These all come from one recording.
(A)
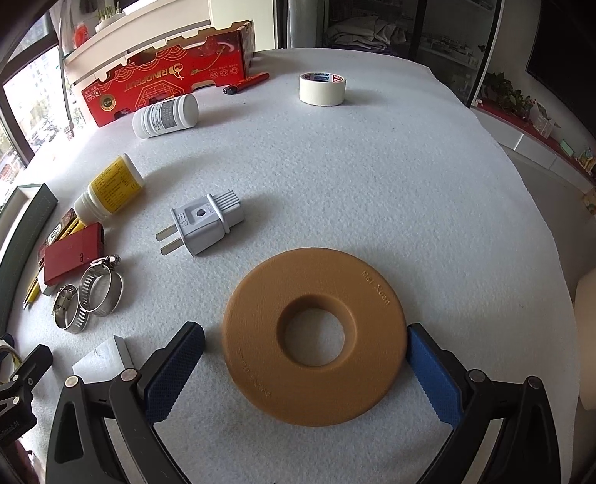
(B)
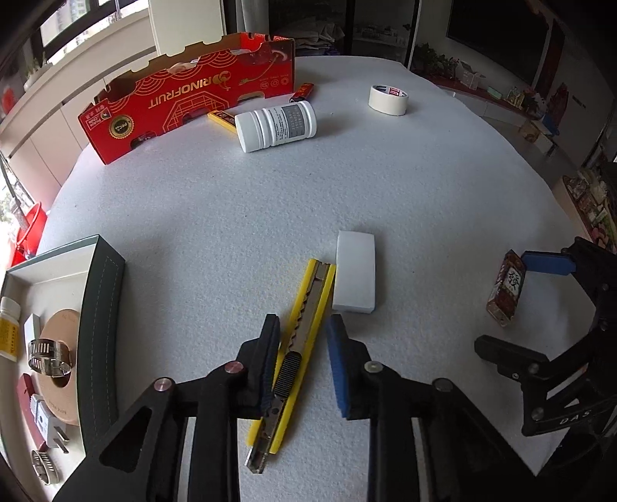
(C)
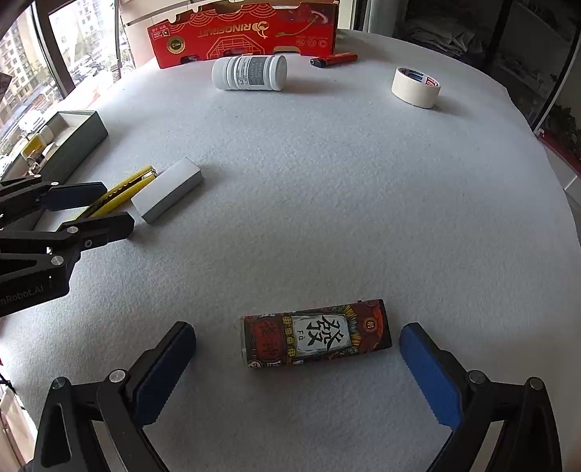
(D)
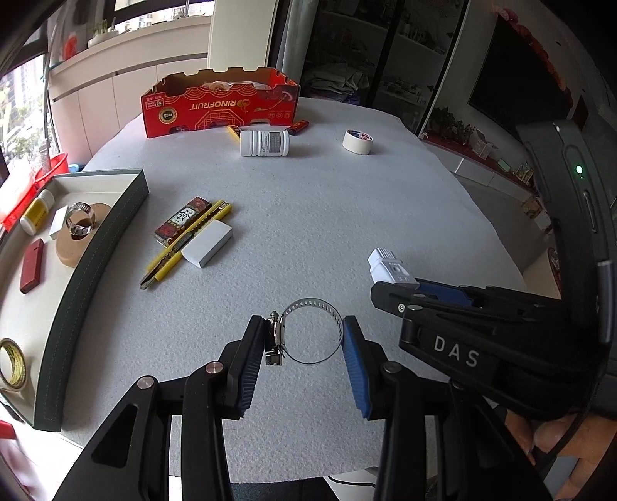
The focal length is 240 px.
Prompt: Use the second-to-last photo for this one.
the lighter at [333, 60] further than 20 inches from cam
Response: no

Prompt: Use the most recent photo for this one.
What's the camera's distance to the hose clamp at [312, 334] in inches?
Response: 7.1 inches

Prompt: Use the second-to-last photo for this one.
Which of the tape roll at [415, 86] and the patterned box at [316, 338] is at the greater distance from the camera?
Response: the tape roll

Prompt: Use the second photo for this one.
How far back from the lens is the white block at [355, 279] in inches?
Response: 5.2 inches

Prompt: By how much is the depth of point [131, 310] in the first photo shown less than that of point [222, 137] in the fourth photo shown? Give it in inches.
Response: 9.3 inches

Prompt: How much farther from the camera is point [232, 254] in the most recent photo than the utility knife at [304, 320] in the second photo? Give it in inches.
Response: 3.4 inches

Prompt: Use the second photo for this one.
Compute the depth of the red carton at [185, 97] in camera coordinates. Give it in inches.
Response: 8.4 inches

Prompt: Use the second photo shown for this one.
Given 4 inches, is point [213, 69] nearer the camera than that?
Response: no

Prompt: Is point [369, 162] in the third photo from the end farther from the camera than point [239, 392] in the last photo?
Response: yes

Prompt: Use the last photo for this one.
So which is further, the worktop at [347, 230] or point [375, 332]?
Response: the worktop at [347, 230]

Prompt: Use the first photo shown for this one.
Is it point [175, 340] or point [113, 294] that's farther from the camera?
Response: point [113, 294]

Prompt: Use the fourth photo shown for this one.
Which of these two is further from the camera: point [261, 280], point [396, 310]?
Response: point [261, 280]

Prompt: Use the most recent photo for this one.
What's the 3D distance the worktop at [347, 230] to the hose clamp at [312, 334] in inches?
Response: 4.9 inches

